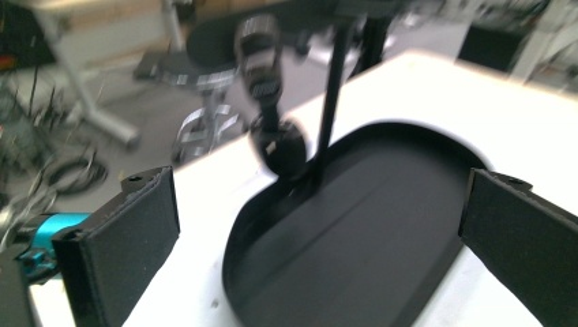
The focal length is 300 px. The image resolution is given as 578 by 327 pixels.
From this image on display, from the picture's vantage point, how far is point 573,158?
0.355 metres

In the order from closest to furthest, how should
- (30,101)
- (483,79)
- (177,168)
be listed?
(483,79), (177,168), (30,101)

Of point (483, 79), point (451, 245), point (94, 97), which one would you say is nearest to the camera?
point (451, 245)

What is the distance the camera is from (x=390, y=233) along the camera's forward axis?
27.3 cm

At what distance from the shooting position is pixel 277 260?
0.251 meters

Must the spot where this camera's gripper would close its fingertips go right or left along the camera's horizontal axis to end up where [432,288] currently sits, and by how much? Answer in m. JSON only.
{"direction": "right", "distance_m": 0.103}

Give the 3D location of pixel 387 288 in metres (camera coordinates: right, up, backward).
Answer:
(0.078, -0.099, -0.233)

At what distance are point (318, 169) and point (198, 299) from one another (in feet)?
0.517

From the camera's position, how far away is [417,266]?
9.76 inches

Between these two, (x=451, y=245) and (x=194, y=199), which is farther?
(x=194, y=199)

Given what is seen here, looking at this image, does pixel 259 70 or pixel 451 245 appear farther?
pixel 451 245

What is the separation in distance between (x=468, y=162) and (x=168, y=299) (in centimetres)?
33.1

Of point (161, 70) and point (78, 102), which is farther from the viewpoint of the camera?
point (78, 102)

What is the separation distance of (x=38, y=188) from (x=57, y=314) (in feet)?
4.257

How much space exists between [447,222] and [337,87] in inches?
6.68

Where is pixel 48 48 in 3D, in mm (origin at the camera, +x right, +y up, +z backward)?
(-1579, 756, -1924)

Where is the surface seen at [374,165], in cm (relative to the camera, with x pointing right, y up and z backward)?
(9.8, -0.2, -34.3)

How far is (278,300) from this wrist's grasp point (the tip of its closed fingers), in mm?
149

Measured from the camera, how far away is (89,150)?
138.3 centimetres

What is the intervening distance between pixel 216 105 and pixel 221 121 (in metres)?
0.112

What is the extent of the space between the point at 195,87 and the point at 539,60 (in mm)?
1818

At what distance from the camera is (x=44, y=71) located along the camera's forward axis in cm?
193.3

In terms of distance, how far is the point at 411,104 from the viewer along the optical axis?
1.475 ft

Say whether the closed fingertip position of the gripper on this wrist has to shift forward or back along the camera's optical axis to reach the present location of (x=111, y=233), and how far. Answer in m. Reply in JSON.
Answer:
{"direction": "back", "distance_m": 0.054}

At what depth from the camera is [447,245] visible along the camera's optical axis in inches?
10.37

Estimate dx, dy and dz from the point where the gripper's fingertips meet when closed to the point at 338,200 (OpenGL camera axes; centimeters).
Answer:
(4.1, -3.1, -18.9)

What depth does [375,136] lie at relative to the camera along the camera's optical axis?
368 mm
